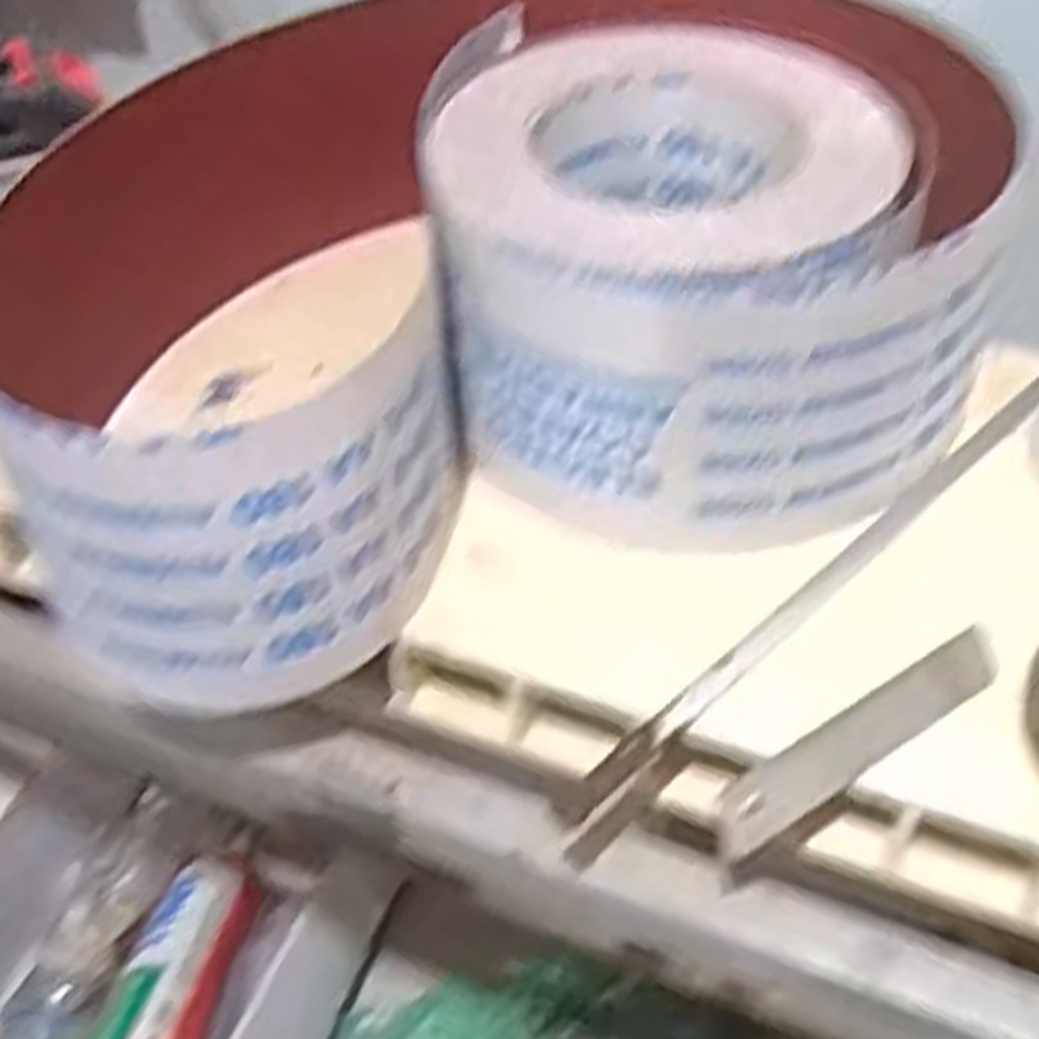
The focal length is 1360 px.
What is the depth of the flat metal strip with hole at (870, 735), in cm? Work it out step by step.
Endpoints: (718, 846), (996, 662)
Physical span: about 9.0 cm
Span in the image = sqrt((996 - 718)^2 + (846 - 662)^2) = 333 px
Depth = focal length * physical span / span in the image = 1360 * 9.0 / 333 = 36.8 cm
